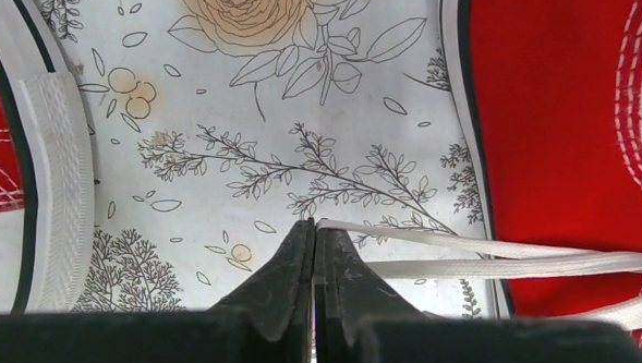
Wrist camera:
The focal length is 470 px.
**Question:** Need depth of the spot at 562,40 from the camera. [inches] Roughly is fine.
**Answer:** About 4 in from the camera.

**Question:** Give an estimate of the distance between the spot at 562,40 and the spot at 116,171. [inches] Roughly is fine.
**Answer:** I get 6 in.

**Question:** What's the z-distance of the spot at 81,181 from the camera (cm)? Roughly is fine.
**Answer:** 15 cm or so.

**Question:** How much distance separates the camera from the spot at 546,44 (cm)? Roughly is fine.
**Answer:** Roughly 10 cm from the viewpoint.

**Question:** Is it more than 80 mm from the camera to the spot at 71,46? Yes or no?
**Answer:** yes

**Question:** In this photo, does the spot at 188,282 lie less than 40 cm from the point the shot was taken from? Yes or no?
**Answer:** yes

